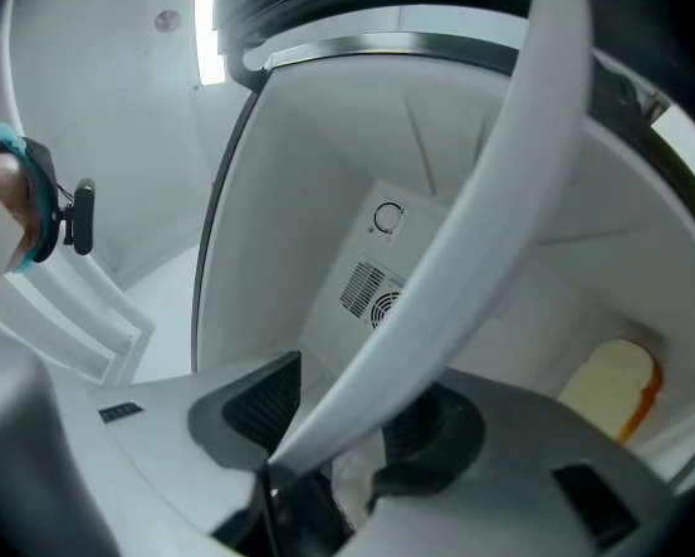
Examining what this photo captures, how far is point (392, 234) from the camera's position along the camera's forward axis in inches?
10.59

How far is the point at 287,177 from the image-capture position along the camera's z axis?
16.1 cm

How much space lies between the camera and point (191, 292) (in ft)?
3.09

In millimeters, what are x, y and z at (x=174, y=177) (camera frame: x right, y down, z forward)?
(-1647, -928, 1252)

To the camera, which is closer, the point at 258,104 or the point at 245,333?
the point at 258,104

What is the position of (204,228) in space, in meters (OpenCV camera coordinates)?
(-0.136, -0.046, 0.149)

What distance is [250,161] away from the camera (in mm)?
126

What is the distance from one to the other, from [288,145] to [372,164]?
0.11 m

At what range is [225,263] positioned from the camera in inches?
6.45

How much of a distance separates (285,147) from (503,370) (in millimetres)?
368

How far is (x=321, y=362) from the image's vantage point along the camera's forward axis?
35.6 centimetres

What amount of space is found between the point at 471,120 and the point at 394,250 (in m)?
0.21

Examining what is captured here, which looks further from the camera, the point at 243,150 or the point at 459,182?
the point at 459,182

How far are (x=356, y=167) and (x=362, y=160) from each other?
1.8cm

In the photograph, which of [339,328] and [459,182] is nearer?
[459,182]

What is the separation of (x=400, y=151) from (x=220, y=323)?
0.865 feet

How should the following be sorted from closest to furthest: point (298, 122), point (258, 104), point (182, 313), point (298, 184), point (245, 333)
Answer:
point (258, 104) → point (298, 122) → point (298, 184) → point (245, 333) → point (182, 313)

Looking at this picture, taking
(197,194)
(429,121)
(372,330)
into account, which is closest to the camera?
(429,121)

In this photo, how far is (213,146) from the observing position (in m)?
1.43

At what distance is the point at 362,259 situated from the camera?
0.30m

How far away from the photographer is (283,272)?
240mm

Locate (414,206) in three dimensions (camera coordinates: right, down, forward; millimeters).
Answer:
(94, -99, 247)

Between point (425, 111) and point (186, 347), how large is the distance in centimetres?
115.6
